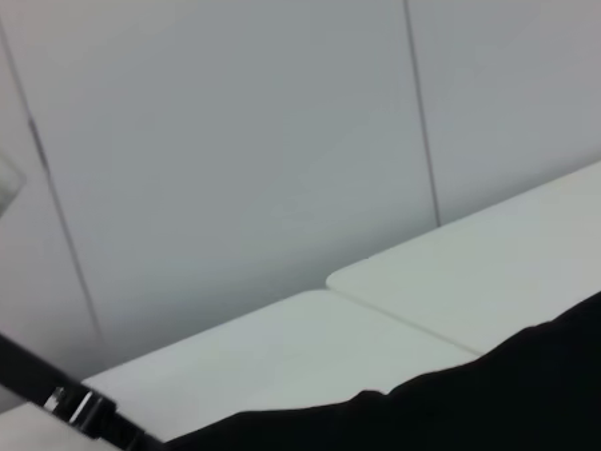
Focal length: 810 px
[request] Is the surface at (558, 275) further back in the scene than the surface at (452, 426)?
[A] No
[B] Yes
[reply] B
[request] Which one is closer up, the surface at (470, 8) or the surface at (577, 300)?
[A] the surface at (577, 300)
[B] the surface at (470, 8)
[reply] A
[request] From the camera, how far is the surface at (480, 127)?
[A] 92.6 centimetres
[B] 168.1 centimetres
[reply] A
